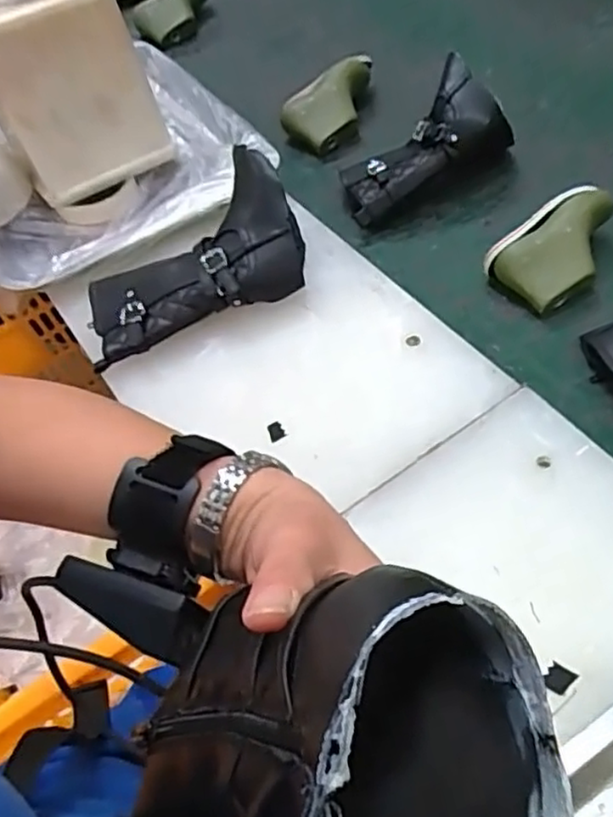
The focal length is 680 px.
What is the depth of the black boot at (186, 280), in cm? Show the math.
Endpoints: (89, 299), (295, 216)
Real size ≈ 18.8 cm
Size in the image = √((295 - 89)² + (299 - 216)²) = 222 px
Distance = focal length · real size / size in the image = 680 · 18.8 / 222 = 57.6 cm
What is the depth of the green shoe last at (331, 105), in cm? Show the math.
Endpoints: (284, 128), (372, 60)
Real size ≈ 13.1 cm
Size in the image = √((372 - 284)² + (128 - 60)²) = 111 px
Distance = focal length · real size / size in the image = 680 · 13.1 / 111 = 80.3 cm
